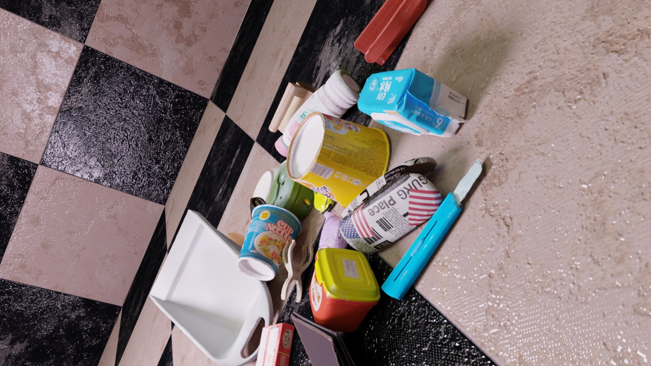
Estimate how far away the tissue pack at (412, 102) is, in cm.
60.2
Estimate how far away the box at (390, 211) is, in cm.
59.2
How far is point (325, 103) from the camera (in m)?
0.841
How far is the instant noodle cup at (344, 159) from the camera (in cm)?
71.4
